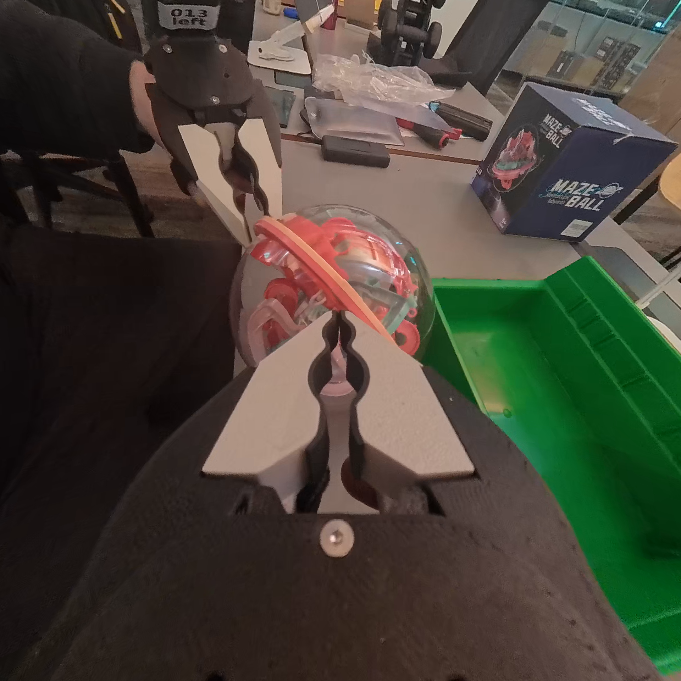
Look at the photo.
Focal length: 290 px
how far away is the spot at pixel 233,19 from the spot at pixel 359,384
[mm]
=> approximately 2241 millimeters
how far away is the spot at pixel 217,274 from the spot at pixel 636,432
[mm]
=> approximately 469 millimeters
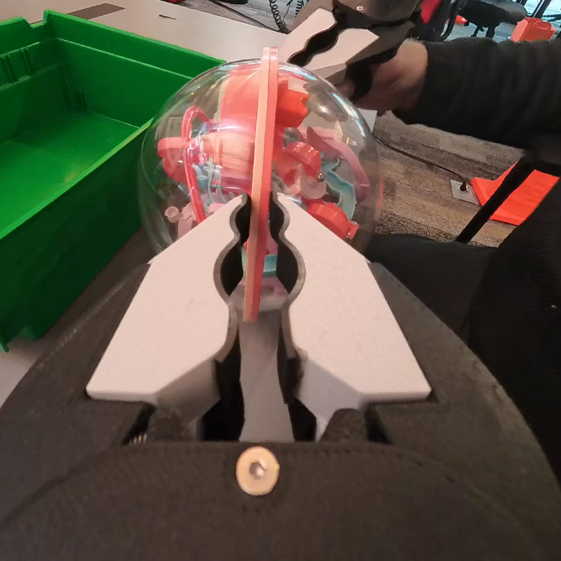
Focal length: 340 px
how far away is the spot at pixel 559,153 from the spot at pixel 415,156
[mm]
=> approximately 1642 millimeters
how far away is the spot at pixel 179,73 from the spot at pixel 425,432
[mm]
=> approximately 382 millimeters
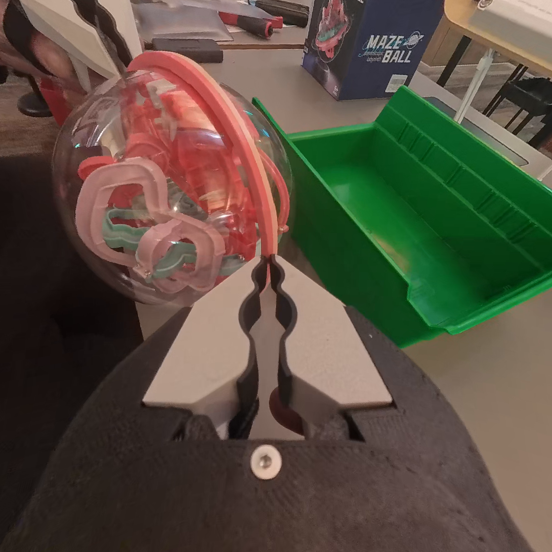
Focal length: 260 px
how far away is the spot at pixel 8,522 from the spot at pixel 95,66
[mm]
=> approximately 294 millimeters
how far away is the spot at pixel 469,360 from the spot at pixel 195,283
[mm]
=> approximately 268 millimeters
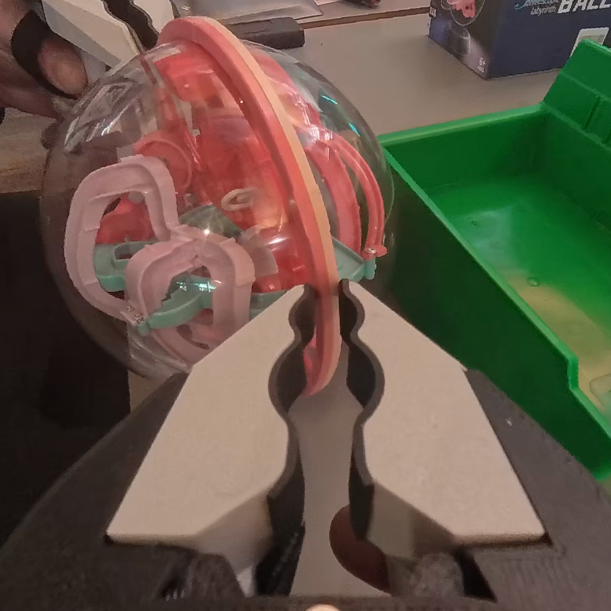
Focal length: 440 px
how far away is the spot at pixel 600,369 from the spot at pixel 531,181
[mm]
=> approximately 200 millimeters
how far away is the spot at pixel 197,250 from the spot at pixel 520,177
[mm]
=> approximately 350 millimeters
